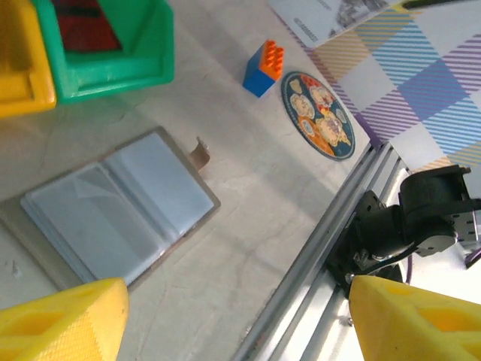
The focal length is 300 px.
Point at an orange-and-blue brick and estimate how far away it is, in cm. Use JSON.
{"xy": [264, 65], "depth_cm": 39.4}
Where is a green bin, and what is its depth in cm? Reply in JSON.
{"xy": [140, 22], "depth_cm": 29.5}
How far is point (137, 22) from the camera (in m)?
0.298
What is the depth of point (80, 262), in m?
0.215
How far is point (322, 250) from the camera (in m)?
0.377
